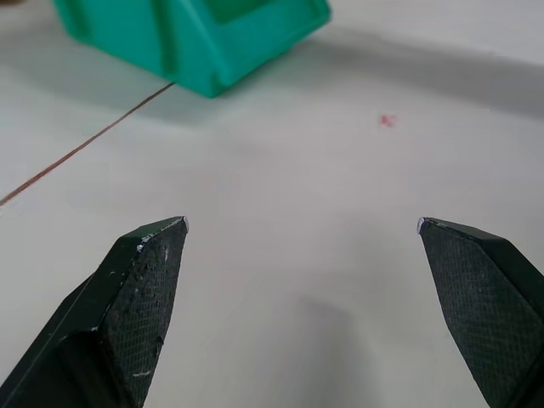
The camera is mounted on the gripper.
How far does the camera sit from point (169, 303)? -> Roughly 86mm
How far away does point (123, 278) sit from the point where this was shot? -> Roughly 63mm
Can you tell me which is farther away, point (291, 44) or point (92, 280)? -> Point (291, 44)
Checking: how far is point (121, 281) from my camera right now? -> Roughly 63mm
